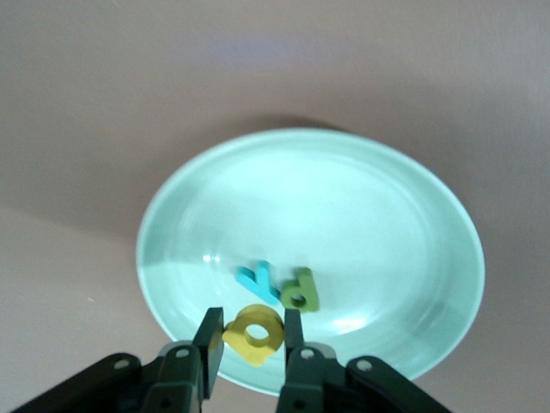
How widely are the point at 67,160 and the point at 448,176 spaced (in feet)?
0.730

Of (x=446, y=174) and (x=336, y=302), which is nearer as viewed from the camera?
(x=446, y=174)

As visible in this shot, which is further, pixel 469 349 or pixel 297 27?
pixel 469 349

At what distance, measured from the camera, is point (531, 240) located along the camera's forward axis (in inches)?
7.56

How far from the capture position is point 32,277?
253 millimetres

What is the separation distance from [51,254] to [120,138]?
4.53 inches

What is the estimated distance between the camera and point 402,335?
0.722 ft

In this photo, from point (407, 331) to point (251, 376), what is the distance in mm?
117

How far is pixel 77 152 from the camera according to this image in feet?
0.650

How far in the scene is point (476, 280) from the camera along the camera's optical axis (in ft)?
0.587

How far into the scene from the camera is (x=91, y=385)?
3.91 inches

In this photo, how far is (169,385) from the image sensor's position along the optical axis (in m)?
0.096

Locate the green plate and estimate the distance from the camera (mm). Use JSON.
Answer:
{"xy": [386, 215], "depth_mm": 188}

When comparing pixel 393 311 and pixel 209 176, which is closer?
pixel 209 176

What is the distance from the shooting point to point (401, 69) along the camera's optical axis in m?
0.158

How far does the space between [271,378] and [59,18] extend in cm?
25.9

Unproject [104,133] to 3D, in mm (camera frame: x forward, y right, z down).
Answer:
(191, -100, -43)

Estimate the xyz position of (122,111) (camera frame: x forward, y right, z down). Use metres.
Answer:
(0.183, -0.086, -0.053)
